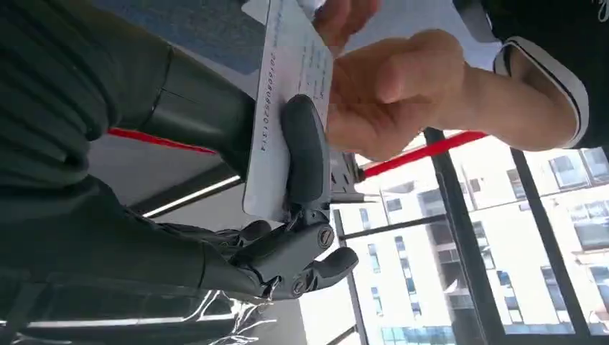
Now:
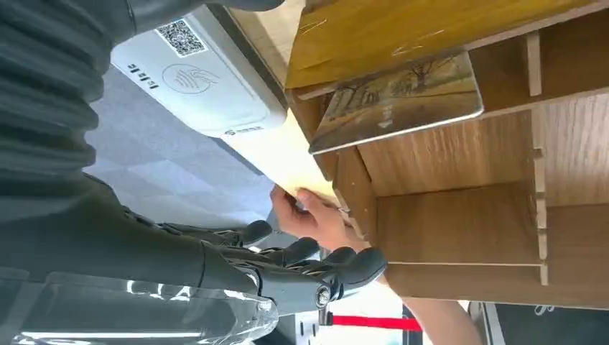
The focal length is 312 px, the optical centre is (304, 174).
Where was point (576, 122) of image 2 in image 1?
out of view
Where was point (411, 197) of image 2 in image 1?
out of view
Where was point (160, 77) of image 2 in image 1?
out of view
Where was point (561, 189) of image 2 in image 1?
out of view
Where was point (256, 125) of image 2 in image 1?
out of view
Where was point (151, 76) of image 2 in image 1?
out of view
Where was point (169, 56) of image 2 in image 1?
out of view
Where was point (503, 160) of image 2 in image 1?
out of view
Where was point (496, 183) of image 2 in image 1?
out of view
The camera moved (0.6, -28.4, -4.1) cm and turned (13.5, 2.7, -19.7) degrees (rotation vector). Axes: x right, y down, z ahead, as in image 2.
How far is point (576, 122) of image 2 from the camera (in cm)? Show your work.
Match in image 1: out of view, so can't triangulate
Estimated depth ≈ 16.2 cm
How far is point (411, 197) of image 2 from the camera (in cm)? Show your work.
Match in image 1: out of view, so can't triangulate
Estimated depth ≈ 22.7 cm
